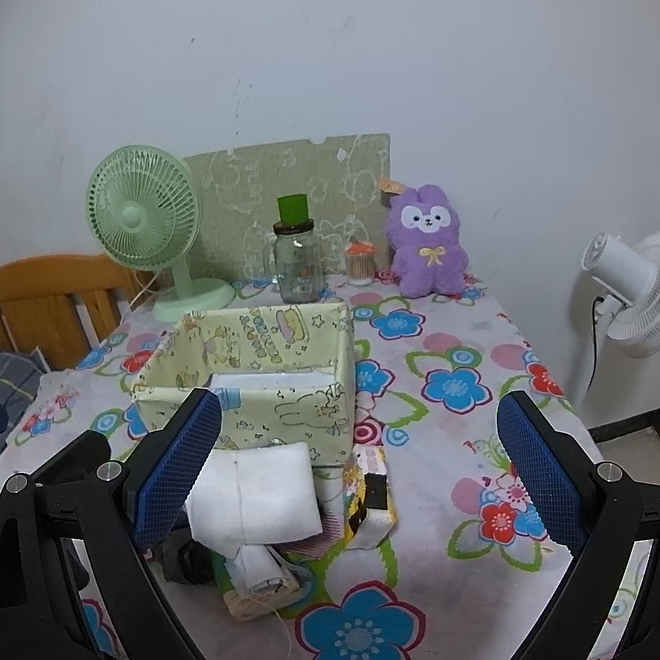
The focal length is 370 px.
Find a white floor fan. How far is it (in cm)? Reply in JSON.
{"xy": [654, 278], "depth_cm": 57.0}
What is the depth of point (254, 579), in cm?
17.3
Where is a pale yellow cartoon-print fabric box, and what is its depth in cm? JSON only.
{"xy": [309, 340], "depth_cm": 41.7}
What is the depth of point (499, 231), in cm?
74.9
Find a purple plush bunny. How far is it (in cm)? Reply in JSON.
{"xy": [422, 226], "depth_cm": 63.8}
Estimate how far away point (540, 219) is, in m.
0.739
